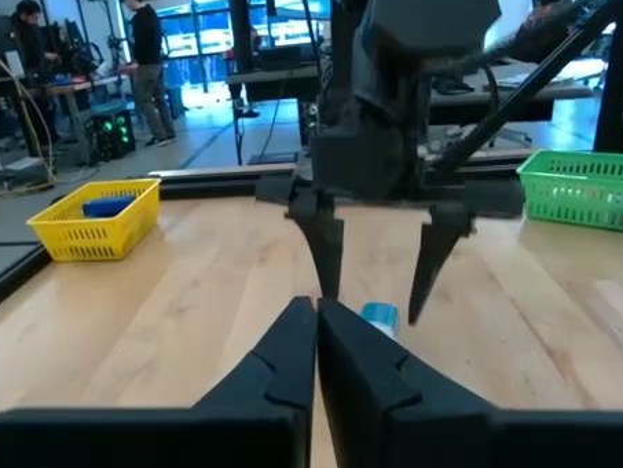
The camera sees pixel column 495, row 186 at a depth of 27.5 cm.
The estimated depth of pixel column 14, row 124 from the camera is 370.5 cm.
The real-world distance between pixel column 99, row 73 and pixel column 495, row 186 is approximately 436.1 cm.
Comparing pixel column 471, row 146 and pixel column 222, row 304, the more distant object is pixel column 471, row 146.
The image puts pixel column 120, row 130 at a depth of 395.2 cm.
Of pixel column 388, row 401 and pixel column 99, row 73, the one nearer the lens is pixel column 388, row 401.
